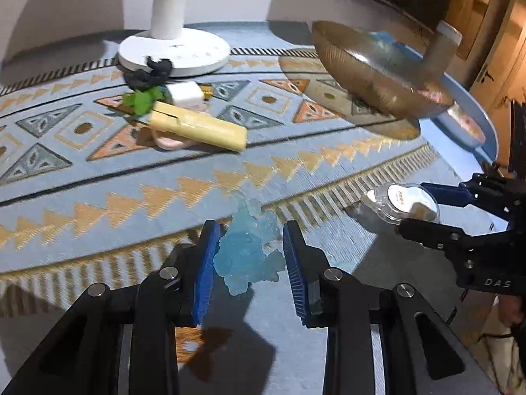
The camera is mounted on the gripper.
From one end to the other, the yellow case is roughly 0.078m.
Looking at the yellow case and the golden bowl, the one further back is the golden bowl.
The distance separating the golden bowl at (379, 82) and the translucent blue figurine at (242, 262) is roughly 0.255m.
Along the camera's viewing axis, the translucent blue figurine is 0.102m out.
